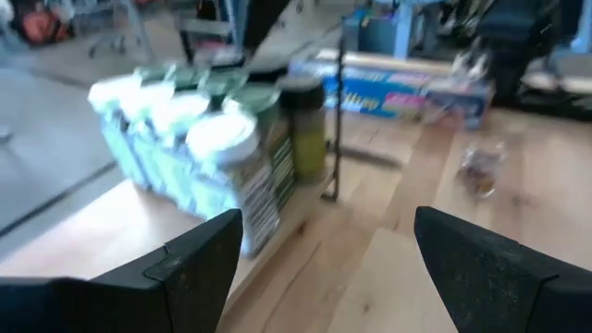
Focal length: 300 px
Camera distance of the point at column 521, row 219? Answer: I'd say 30.9 cm.
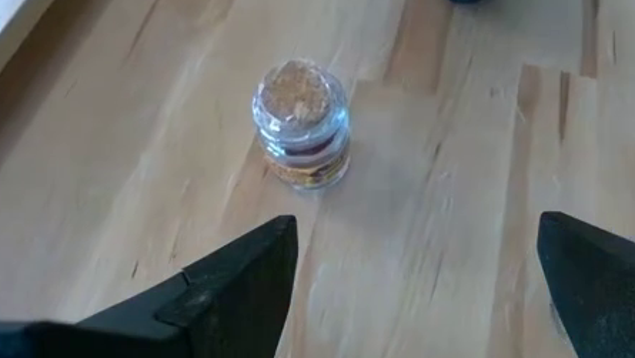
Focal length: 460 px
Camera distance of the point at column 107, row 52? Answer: I'd say 27.3 cm.
